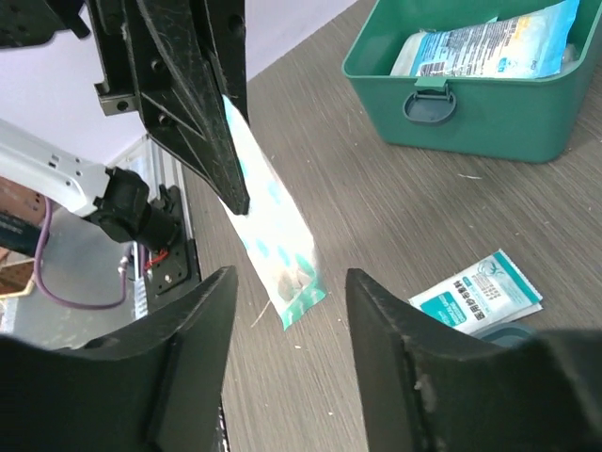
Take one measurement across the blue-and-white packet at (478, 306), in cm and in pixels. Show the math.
Physical span ≈ 5.7 cm
Opposite edges: (460, 272), (490, 326)
Span in pixels = √((490 − 460)² + (326 − 272)²) = 62 px
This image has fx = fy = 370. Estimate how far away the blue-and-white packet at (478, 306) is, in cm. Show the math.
Depth = focal length × physical span / span in pixels = 370 × 5.7 / 62 = 34.0 cm
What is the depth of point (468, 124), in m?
0.363
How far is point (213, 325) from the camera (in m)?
0.103
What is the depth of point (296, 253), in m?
0.149
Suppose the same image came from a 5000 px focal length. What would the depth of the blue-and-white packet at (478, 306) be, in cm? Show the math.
Depth = focal length × physical span / span in pixels = 5000 × 5.7 / 62 = 459.7 cm
